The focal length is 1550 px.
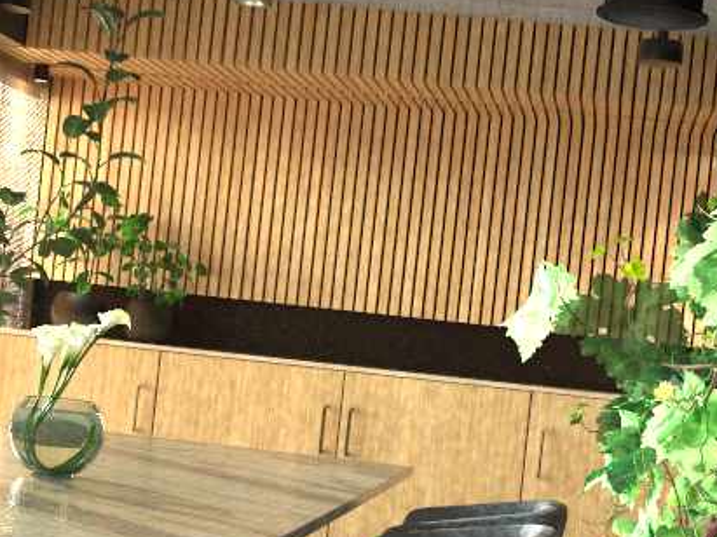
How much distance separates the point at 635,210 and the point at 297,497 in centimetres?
592

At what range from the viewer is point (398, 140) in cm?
1071

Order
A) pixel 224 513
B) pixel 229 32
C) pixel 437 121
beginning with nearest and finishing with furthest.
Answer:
pixel 224 513 < pixel 229 32 < pixel 437 121

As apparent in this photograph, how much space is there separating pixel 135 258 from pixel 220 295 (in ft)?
2.14

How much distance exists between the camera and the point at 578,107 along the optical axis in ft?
32.1

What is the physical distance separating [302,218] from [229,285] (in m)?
0.69

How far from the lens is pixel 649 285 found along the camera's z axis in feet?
3.82

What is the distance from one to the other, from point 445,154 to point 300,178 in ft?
3.35

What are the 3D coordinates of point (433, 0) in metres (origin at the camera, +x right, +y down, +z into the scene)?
(0.45, -1.58, 9.24)

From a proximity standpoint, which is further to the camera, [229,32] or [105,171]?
[105,171]

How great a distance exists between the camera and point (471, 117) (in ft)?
34.9

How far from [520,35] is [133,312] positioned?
3169mm

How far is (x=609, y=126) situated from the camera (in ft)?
34.2

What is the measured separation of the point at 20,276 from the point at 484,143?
3519mm

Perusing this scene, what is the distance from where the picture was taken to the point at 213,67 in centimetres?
993

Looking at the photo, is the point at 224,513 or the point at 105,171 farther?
the point at 105,171

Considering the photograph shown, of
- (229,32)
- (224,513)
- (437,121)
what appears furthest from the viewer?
(437,121)

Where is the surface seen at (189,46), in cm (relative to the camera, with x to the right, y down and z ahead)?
(-105, -138, 980)

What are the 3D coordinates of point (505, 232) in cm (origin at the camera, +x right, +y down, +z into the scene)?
(100, -24, 1055)

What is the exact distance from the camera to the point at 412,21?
959 centimetres

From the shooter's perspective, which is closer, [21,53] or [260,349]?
[21,53]

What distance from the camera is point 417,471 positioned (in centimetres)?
994

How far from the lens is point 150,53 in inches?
387
